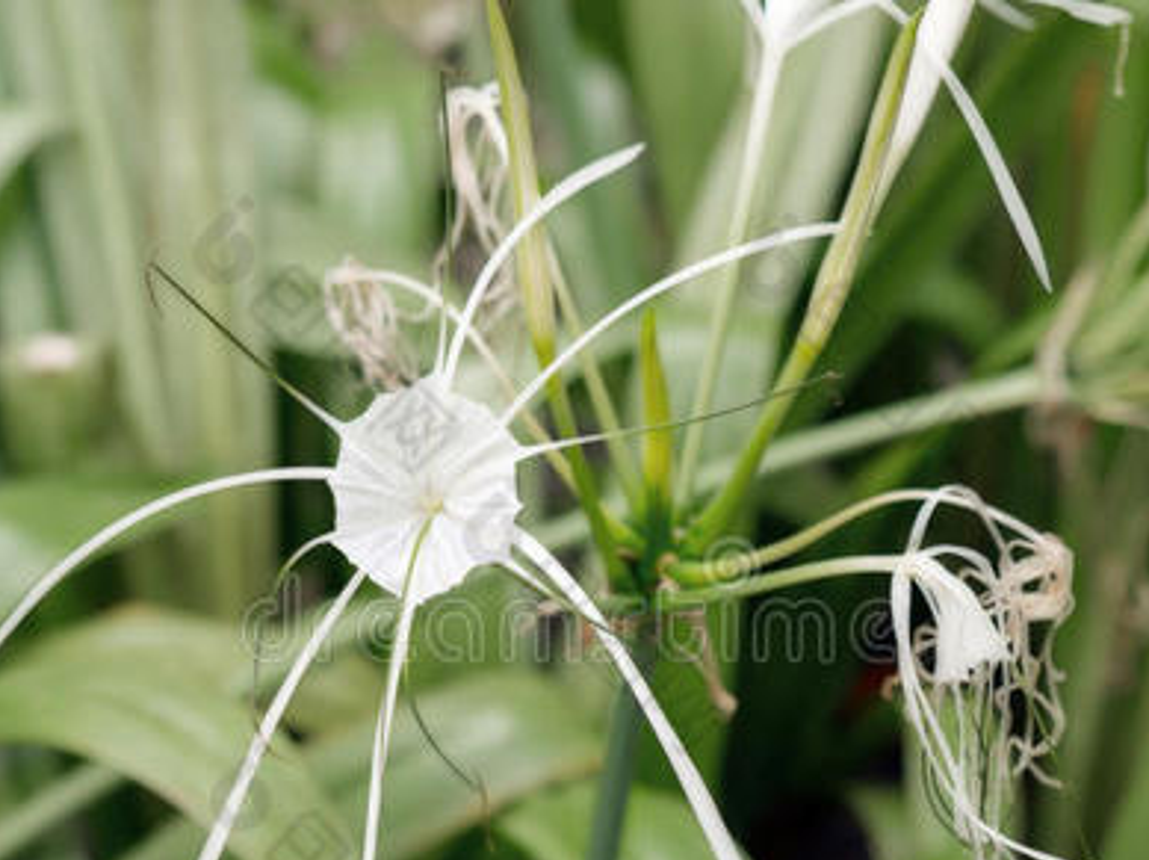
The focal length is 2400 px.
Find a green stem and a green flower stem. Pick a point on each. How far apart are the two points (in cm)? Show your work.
Green stem: pixel (734, 237), depth ≈ 48.4 cm
Green flower stem: pixel (819, 302), depth ≈ 47.7 cm
Offset across the image ≈ 2.2 cm
Depth offset = 48.4 − 47.7 = 0.7 cm
Straight-line distance = √(offset across the image² + depth offset²) = √(2.2² + 0.7²) = 2.3 cm
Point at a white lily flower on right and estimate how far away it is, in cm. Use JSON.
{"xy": [961, 678], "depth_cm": 45.6}
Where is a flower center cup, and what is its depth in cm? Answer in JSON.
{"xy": [423, 492], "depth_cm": 43.8}
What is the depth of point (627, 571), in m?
0.49
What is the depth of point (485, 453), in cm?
43.3
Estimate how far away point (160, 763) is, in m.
0.63
